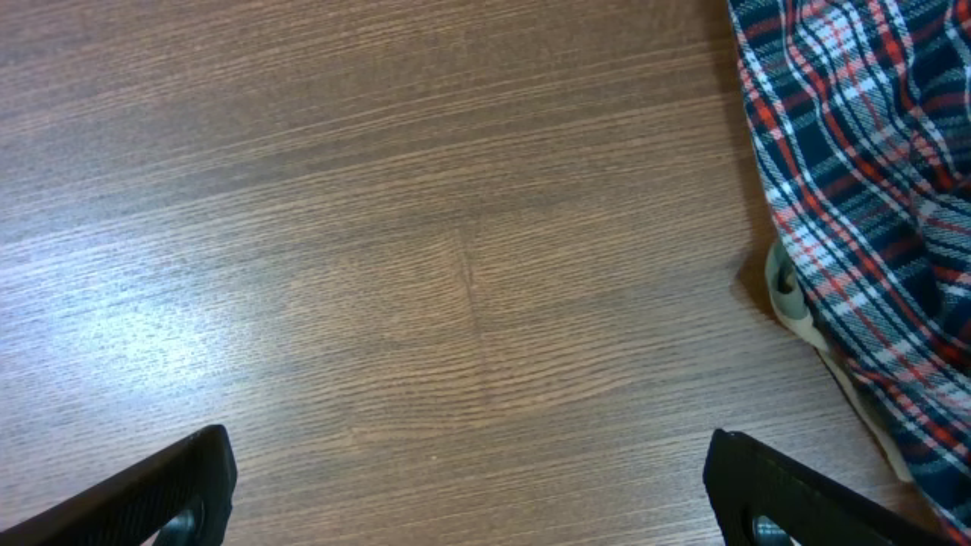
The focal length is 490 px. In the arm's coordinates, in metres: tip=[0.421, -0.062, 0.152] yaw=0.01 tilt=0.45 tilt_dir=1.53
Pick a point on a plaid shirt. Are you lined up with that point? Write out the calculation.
Plaid shirt: pixel (854, 67)
Going straight down, the gripper lands at: (474, 347)
Offset right in the picture ≈ 0.188 m
Offset up in the picture ≈ 0.142 m
Picture right, in the arm's axes = (cos(yaw), sin(yaw)) = (cos(0.01), sin(0.01)) = (1.000, 0.010)
Picture up, in the arm's axes = (-sin(yaw), cos(yaw)) = (-0.010, 1.000)
Move = offset right · picture right + offset up · picture up = 0.188 · (1.000, 0.010) + 0.142 · (-0.010, 1.000) = (0.187, 0.144) m
Target = tip + move = (0.421, -0.062) + (0.187, 0.144) = (0.608, 0.082) m
Length of the move = √(0.187² + 0.144²) = 0.236 m
Lined up (within 0.02 m)? 0.236 ≥ 0.02, so no
